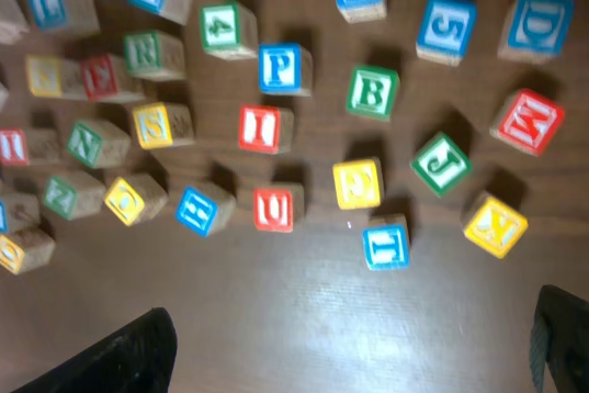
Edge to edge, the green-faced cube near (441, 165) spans 3 cm.
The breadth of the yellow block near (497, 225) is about 3 cm.
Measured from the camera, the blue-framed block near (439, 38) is 22 cm away.
